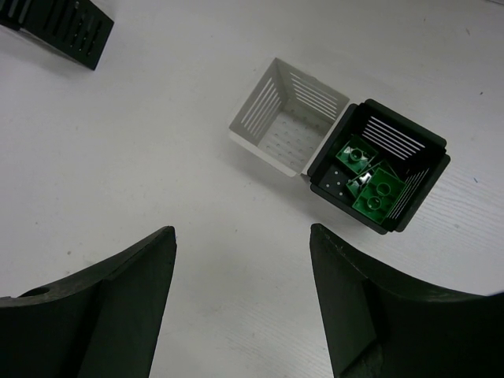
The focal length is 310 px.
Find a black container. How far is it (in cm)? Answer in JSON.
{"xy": [413, 150], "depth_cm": 26.7}
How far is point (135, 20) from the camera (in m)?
0.42
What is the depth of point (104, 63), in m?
0.43
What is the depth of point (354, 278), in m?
0.08
